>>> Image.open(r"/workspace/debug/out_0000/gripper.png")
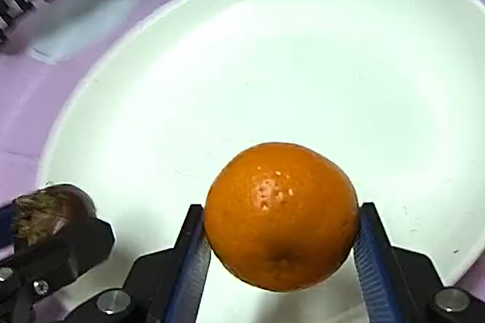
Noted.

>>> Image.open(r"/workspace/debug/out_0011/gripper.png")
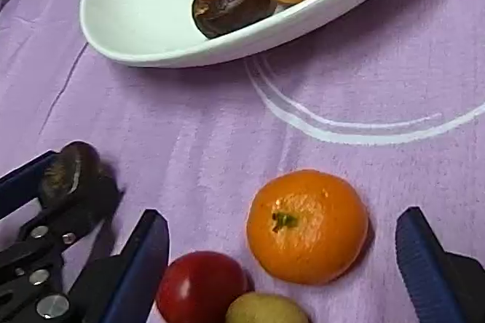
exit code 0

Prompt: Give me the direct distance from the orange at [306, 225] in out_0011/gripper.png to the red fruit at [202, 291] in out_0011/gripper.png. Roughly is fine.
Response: 0.04 meters

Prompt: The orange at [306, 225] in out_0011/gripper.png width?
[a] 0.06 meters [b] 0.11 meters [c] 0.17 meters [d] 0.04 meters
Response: d

